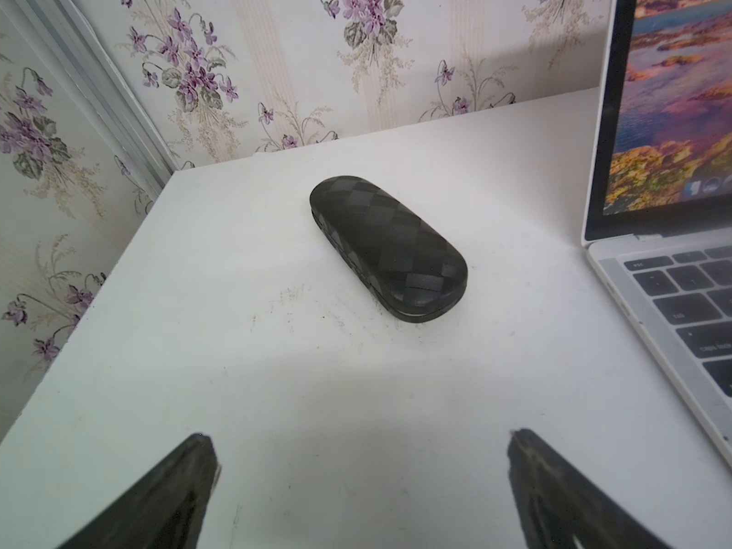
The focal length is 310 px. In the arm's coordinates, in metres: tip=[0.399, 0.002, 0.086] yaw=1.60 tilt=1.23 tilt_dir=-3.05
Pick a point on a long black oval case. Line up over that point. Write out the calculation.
Long black oval case: at (405, 261)
Going straight down, the gripper lands at: (392, 496)
Offset right in the image ≈ 0.021 m
Offset up in the image ≈ 0.112 m
Image right, in the arm's axes = (cos(yaw), sin(yaw)) = (cos(1.60), sin(1.60)) = (-0.029, 1.000)
Image up, in the arm's axes = (-sin(yaw), cos(yaw)) = (-1.000, -0.029)
Move = offset right · image right + offset up · image up = 0.021 · (-0.029, 1.000) + 0.112 · (-1.000, -0.029) = (-0.113, 0.018) m
New position = tip + move = (0.399, 0.002) + (-0.113, 0.018) = (0.286, 0.020) m
Distance to move = √((-0.113)² + 0.018²) = 0.114 m
Already lined up (within 0.02 m)? 0.114 ≥ 0.02, so no
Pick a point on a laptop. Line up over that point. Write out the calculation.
Laptop: at (695, 220)
Going straight down, the gripper lands at: (392, 496)
Offset right in the image ≈ 0.214 m
Offset up in the image ≈ 0.134 m
Image right, in the arm's axes = (cos(yaw), sin(yaw)) = (cos(1.60), sin(1.60)) = (-0.029, 1.000)
Image up, in the arm's axes = (-sin(yaw), cos(yaw)) = (-1.000, -0.029)
Move = offset right · image right + offset up · image up = 0.214 · (-0.029, 1.000) + 0.134 · (-1.000, -0.029) = (-0.140, 0.210) m
New position = tip + move = (0.399, 0.002) + (-0.140, 0.210) = (0.259, 0.212) m
Distance to move = √((-0.140)² + 0.210²) = 0.252 m
Already lined up (within 0.02 m)? 0.252 ≥ 0.02, so no
